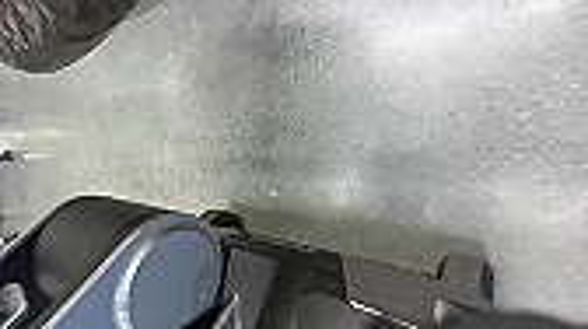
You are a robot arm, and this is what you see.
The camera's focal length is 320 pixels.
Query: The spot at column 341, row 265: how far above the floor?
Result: 7.3 inches.
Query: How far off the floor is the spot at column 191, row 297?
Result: 16.7 inches.
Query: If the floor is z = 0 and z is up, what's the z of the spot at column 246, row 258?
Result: 8.4 inches.
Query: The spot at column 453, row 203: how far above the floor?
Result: 0.0 inches.
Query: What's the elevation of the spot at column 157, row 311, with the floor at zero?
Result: 18.4 inches.
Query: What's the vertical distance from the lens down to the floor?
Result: 24.8 inches.
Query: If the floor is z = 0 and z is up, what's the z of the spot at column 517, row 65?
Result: 0.0 inches.
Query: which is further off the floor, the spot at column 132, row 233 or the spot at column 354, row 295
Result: The spot at column 132, row 233.
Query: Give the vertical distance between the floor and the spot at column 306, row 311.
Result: 10.4 inches.
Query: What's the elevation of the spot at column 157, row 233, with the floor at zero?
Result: 18.1 inches.
